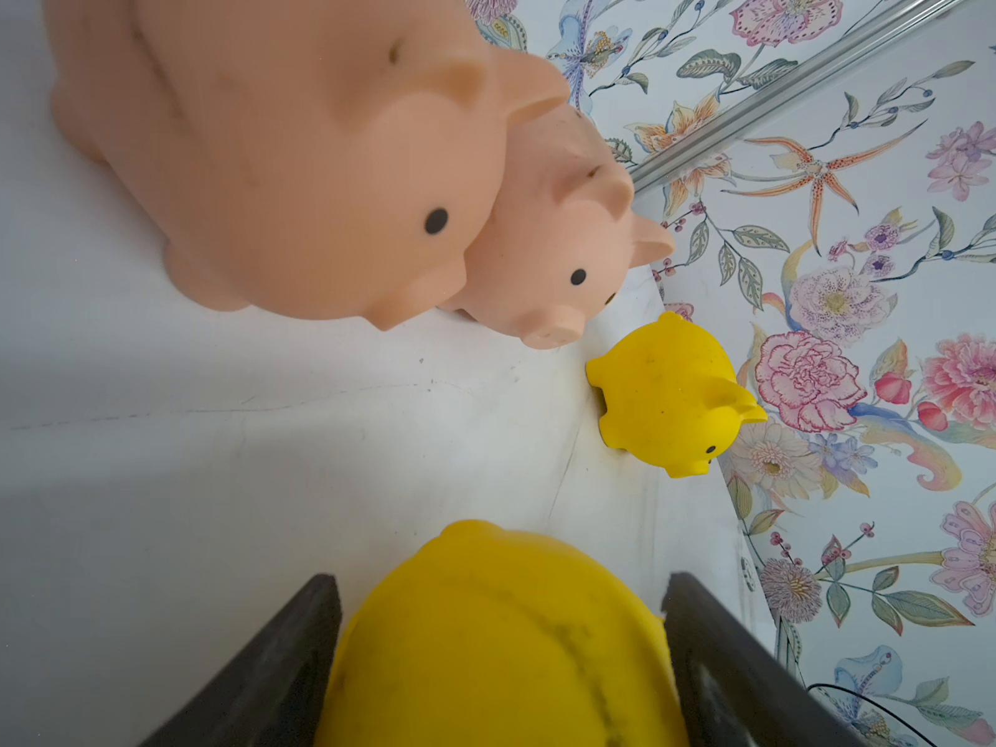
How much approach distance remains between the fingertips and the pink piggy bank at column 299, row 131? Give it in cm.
3.0 cm

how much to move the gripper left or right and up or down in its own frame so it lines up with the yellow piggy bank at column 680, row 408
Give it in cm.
12.5 cm to the right / 7.2 cm down

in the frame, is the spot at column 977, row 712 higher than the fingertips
nope

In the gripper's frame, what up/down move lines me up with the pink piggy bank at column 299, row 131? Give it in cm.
8.9 cm up

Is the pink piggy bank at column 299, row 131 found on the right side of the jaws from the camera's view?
nope

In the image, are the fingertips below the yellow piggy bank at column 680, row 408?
yep

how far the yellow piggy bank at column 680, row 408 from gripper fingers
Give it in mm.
238 mm

